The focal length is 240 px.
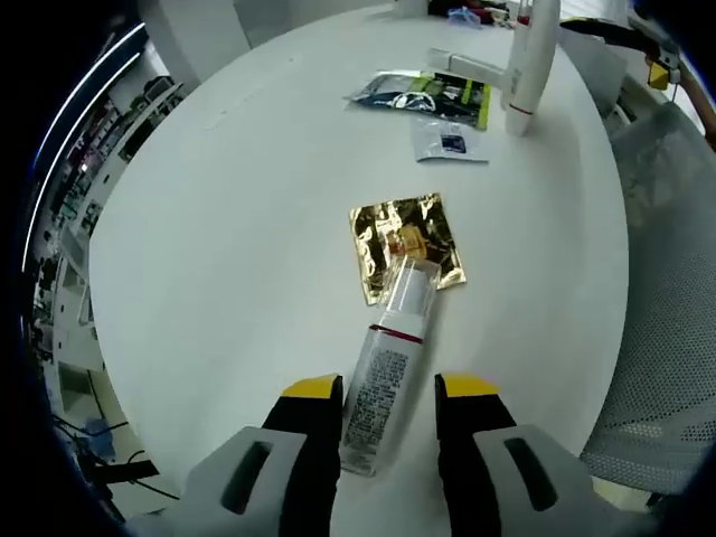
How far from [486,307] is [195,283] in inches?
9.34

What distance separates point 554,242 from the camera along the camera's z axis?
0.481 ft

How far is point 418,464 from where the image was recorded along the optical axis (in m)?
0.111

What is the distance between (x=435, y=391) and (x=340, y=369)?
58mm

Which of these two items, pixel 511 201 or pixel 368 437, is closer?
pixel 368 437

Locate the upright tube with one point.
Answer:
(531,56)

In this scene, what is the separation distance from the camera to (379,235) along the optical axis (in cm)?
15.9

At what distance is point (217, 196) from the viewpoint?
196 millimetres

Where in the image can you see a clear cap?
(413, 291)

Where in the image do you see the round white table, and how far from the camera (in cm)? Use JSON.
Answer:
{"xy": [235, 224], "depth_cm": 18.0}

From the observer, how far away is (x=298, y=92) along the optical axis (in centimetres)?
25.0

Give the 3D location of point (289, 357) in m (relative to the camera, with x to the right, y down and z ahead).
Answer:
(-0.060, 0.054, 0.140)

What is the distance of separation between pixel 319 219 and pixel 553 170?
8.68 inches

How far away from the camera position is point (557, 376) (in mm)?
117

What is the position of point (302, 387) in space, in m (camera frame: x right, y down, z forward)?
(-0.033, 0.047, 0.087)

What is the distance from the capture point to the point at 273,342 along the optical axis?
0.144 m

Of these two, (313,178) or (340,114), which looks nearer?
(313,178)

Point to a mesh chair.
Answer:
(666,336)

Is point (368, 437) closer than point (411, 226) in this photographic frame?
Yes

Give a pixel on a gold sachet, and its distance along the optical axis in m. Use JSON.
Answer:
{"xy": [403, 229], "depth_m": 0.158}

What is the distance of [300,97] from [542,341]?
1.232ft

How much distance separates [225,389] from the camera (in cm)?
13.5

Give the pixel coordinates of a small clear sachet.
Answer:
(450,139)
